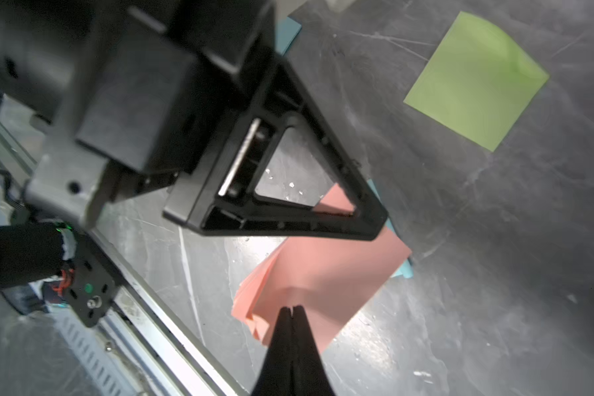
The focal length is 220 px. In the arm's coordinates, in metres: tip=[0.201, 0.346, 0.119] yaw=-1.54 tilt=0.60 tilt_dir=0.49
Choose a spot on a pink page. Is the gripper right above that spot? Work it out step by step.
Pink page: at (327, 275)
Going straight down, the gripper lands at: (322, 262)
Error right in the image ≈ 0.015 m
Error up in the image ≈ 0.015 m (measured in the arm's xy plane; from this camera angle, the point appears below the landing spot)
Image right, in the arm's axes = (cos(yaw), sin(yaw)) = (cos(-1.54), sin(-1.54)) = (0.031, -1.000)
Image up, in the arm's axes = (-sin(yaw), cos(yaw)) = (1.000, 0.031)
Move = error right · image right + error up · image up = 0.015 · (0.031, -1.000) + 0.015 · (1.000, 0.031) = (0.015, -0.015) m
Goal = tip + move = (0.201, 0.346) + (0.015, -0.015) = (0.216, 0.331) m
Distance to move = √(0.015² + (-0.015)²) = 0.021 m
Lined up (within 0.02 m)? 0.021 ≥ 0.02, so no
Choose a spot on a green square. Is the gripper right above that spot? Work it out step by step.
Green square: at (478, 84)
Going straight down, the gripper lands at: (322, 262)
Error right in the image ≈ 0.118 m
Error up in the image ≈ 0.131 m
Image right, in the arm's axes = (cos(yaw), sin(yaw)) = (cos(-1.54), sin(-1.54)) = (0.031, -1.000)
Image up, in the arm's axes = (-sin(yaw), cos(yaw)) = (1.000, 0.031)
Move = error right · image right + error up · image up = 0.118 · (0.031, -1.000) + 0.131 · (1.000, 0.031) = (0.135, -0.114) m
Goal = tip + move = (0.201, 0.346) + (0.135, -0.114) = (0.336, 0.232) m
Distance to move = √(0.135² + (-0.114)²) = 0.177 m
Lined up (within 0.02 m)? 0.177 ≥ 0.02, so no
